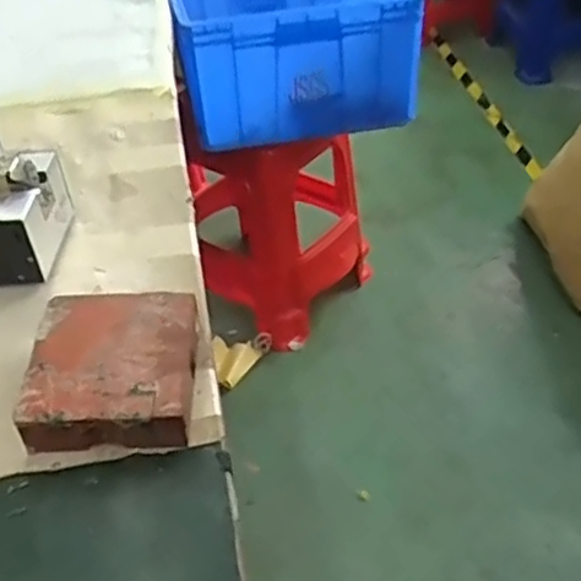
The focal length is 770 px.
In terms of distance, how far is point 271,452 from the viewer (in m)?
1.449

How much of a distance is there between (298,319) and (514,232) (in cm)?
63.8

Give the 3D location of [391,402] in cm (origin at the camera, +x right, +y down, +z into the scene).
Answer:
(21.5, 23.9, 161.7)

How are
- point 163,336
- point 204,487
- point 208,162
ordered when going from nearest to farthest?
point 204,487 < point 163,336 < point 208,162

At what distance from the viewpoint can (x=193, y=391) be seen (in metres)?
0.631

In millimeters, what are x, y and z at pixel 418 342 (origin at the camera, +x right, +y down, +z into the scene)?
(284, 116, 1697)

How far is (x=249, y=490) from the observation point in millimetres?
1391

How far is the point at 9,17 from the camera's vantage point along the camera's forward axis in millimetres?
1222

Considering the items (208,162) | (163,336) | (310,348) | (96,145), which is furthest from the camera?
(310,348)

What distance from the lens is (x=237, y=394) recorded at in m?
1.574

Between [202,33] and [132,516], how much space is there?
870 mm

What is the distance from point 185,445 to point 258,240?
1029mm

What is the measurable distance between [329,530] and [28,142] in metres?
0.880

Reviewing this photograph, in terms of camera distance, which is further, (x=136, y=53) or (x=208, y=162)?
(x=208, y=162)

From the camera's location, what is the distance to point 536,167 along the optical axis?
7.274 feet

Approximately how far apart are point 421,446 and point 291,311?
0.397 meters

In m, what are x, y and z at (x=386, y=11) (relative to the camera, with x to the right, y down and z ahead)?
(0.153, -0.442, 1.239)

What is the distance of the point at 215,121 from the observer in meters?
1.314

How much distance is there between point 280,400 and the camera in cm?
158.7

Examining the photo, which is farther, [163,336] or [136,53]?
[136,53]

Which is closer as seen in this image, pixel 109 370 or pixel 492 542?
pixel 109 370

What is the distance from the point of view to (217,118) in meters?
1.310

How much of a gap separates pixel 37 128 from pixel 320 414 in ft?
2.792
